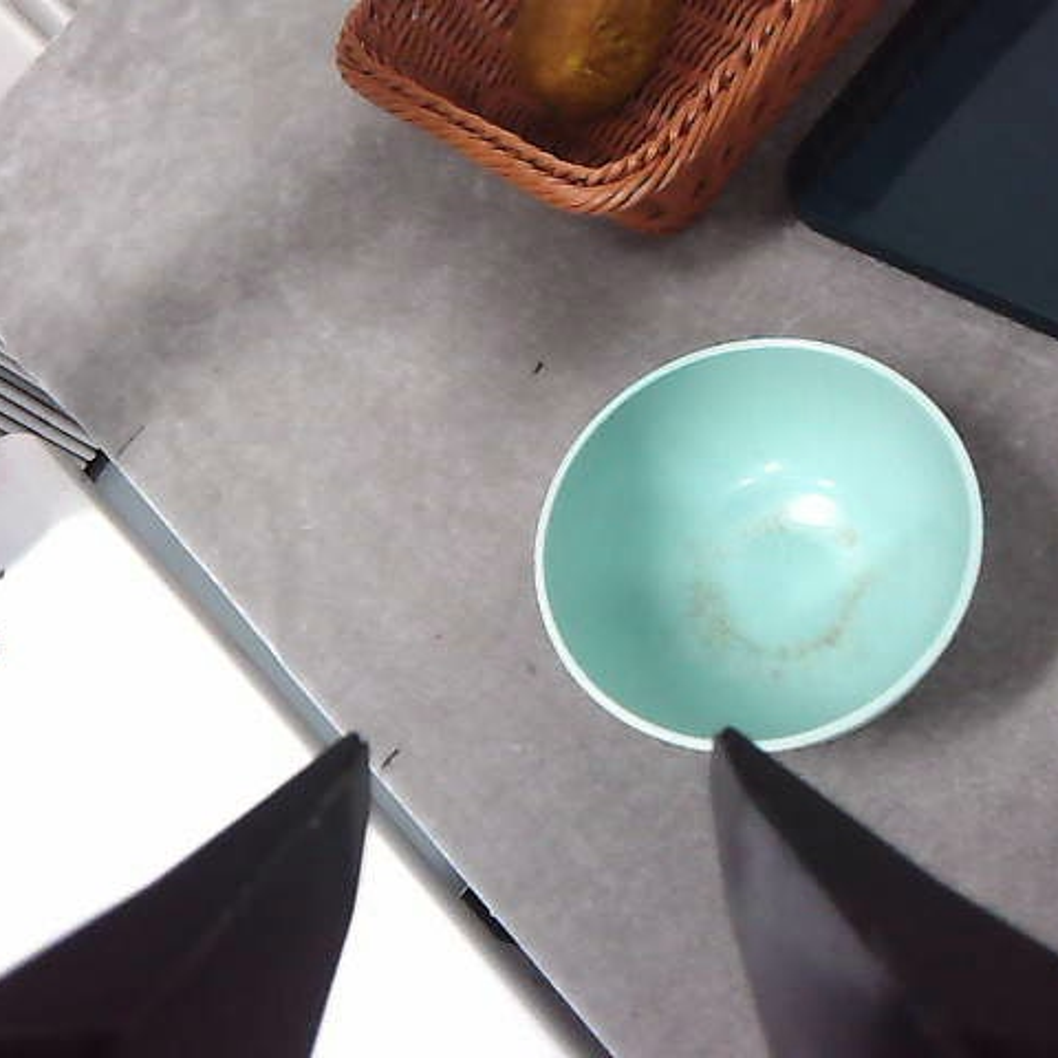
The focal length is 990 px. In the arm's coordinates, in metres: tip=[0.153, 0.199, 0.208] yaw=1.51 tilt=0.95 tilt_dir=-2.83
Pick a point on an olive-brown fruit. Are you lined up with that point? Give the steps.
Olive-brown fruit: at (589, 47)
Going straight down, the gripper lands at: (840, 924)
Offset right in the picture ≈ -0.042 m
Offset up in the picture ≈ 0.307 m
Picture right, in the arm's axes = (cos(yaw), sin(yaw)) = (cos(1.51), sin(1.51)) = (0.061, 0.998)
Picture up, in the arm's axes = (-sin(yaw), cos(yaw)) = (-0.998, 0.061)
Move = offset right × picture right + offset up × picture up = -0.042 × (0.061, 0.998) + 0.307 × (-0.998, 0.061) = (-0.309, -0.023) m
New position = tip + move = (0.153, 0.199) + (-0.309, -0.023) = (-0.156, 0.176) m
Distance to move = √((-0.309)² + (-0.023)²) = 0.310 m
Lined up (within 0.02 m)? 0.310 ≥ 0.02, so no
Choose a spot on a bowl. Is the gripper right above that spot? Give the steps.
Bowl: at (761, 543)
Going straight down, the gripper lands at: (840, 924)
Offset right in the picture ≈ -0.008 m
Offset up in the picture ≈ 0.114 m
Picture right, in the arm's axes = (cos(yaw), sin(yaw)) = (cos(1.51), sin(1.51)) = (0.061, 0.998)
Picture up, in the arm's axes = (-sin(yaw), cos(yaw)) = (-0.998, 0.061)
Move = offset right × picture right + offset up × picture up = -0.008 × (0.061, 0.998) + 0.114 × (-0.998, 0.061) = (-0.114, -0.001) m
New position = tip + move = (0.153, 0.199) + (-0.114, -0.001) = (0.039, 0.198) m
Distance to move = √((-0.114)² + (-0.001)²) = 0.114 m
Lined up (within 0.02 m)? 0.114 ≥ 0.02, so no
